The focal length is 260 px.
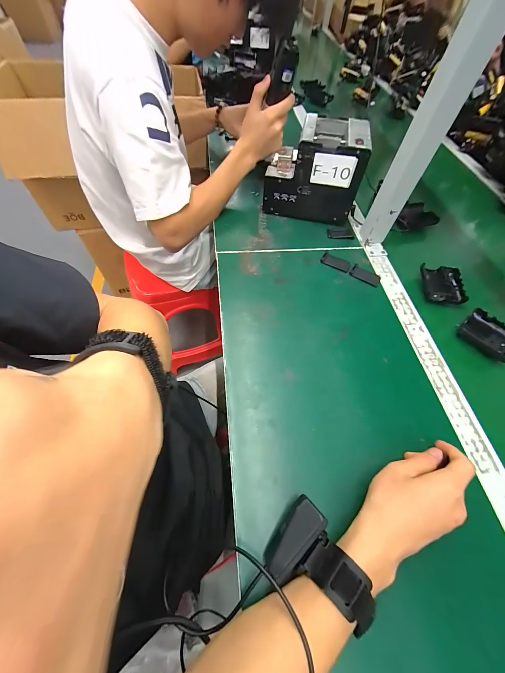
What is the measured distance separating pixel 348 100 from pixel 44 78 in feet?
3.669

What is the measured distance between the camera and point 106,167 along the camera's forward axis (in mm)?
488

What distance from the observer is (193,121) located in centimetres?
66.2

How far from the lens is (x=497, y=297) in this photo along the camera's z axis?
21.83 inches

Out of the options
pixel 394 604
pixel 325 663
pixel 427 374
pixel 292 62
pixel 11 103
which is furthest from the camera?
pixel 11 103

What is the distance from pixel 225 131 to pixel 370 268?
513mm

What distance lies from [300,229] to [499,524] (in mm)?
541

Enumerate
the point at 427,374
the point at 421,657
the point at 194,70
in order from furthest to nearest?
the point at 194,70 → the point at 427,374 → the point at 421,657

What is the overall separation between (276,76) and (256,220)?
238 mm

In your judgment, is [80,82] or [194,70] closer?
[80,82]

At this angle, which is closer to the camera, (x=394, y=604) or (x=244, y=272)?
(x=394, y=604)

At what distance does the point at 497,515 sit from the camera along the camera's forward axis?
12.07 inches

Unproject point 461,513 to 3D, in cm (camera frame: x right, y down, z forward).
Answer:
(19.9, 16.8, 24.8)

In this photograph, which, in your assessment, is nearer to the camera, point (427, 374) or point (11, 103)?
point (427, 374)

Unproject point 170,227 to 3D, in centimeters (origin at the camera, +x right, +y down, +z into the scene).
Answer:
(-15.5, -20.7, 49.4)

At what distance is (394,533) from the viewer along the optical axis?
23.8 cm

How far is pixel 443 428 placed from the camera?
35.1 cm

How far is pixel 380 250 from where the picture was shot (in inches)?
20.72

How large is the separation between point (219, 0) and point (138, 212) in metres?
0.326

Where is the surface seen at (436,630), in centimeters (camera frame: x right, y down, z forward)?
(18.6, 29.8, 26.4)

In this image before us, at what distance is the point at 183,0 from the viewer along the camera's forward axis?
407 millimetres

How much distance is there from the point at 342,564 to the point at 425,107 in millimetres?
551

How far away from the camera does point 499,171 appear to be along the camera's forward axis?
70.0 centimetres
